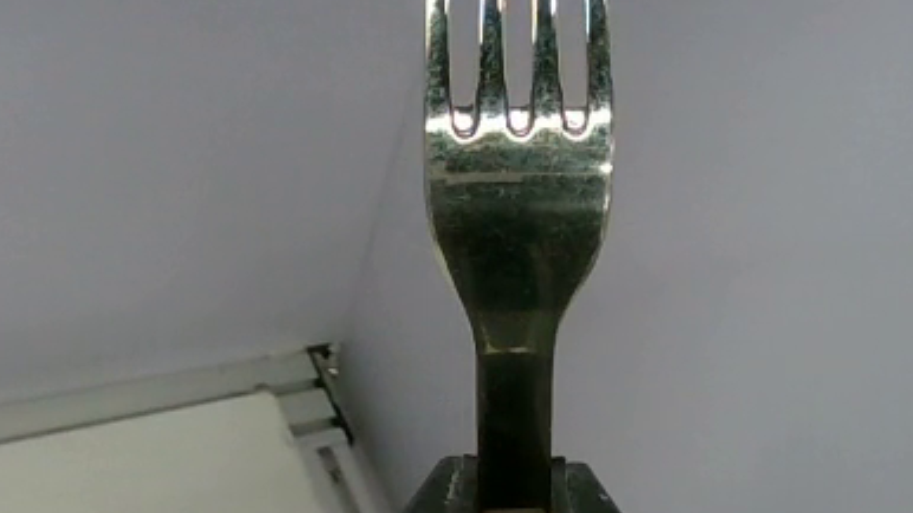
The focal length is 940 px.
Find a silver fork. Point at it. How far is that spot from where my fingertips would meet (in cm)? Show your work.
Where the fingertips would meet: at (512, 481), depth ≈ 14.9 cm
Silver fork: at (516, 176), depth ≈ 12.0 cm
Ahead = object depth − fingertip depth = 12.0 − 14.9 = -2.9 cm
Right of the fingertips ≈ 0.1 cm
Down from the fingertips ≈ -4.3 cm
Straight-line distance = √(ahead² + right² + down²) = √((-2.9)² + 0.1² + (-4.3)²) = 5.2 cm
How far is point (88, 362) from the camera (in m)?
0.489
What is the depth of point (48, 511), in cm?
44.3
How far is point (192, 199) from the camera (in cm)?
43.9
